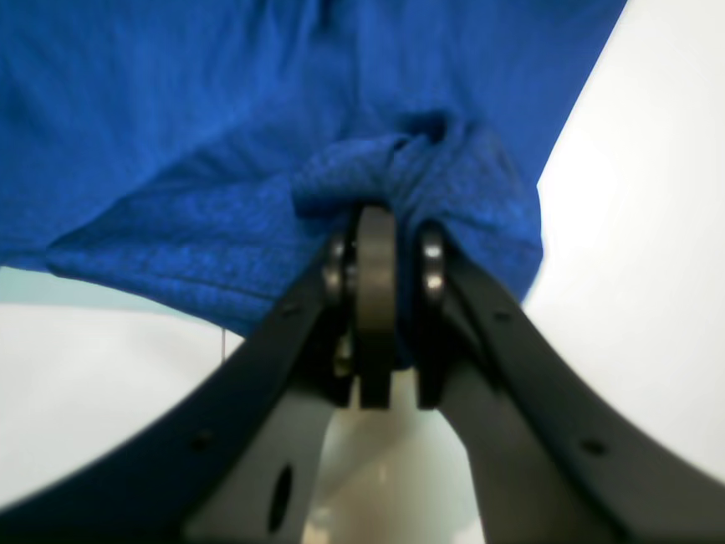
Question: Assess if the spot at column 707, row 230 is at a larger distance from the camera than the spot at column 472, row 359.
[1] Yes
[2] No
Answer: [1]

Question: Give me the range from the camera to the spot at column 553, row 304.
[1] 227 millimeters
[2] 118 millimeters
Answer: [1]

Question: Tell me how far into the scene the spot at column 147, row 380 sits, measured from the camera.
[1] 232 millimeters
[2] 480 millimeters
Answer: [1]

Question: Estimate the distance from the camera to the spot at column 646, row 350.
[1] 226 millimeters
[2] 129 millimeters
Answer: [1]

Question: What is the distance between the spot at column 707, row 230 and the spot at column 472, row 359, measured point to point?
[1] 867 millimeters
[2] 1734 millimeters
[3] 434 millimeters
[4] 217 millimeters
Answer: [4]

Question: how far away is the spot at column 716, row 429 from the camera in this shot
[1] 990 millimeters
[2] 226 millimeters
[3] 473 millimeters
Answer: [2]

